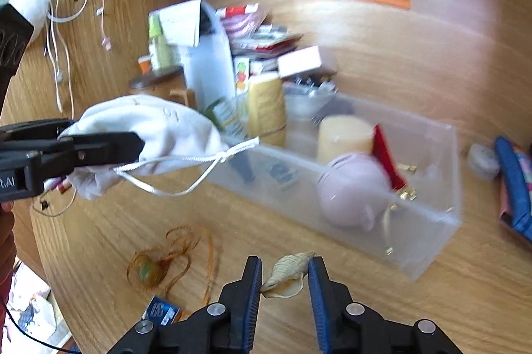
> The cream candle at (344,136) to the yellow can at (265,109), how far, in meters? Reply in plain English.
Straight-line distance, the cream candle at (344,136) to the yellow can at (265,109): 0.09 m.
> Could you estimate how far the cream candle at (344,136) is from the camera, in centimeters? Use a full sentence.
The cream candle at (344,136) sits 20 cm from the camera.
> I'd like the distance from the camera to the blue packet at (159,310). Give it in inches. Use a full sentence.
Relative to the camera, the blue packet at (159,310) sits at a depth of 6 in.
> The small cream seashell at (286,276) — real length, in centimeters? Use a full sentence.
A ruler laid along the small cream seashell at (286,276) would read about 3 cm.
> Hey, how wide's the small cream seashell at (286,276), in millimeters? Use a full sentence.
The breadth of the small cream seashell at (286,276) is about 17 mm.
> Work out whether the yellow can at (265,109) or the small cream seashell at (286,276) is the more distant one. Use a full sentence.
In this photo, of the yellow can at (265,109) and the small cream seashell at (286,276), the more distant one is the yellow can.
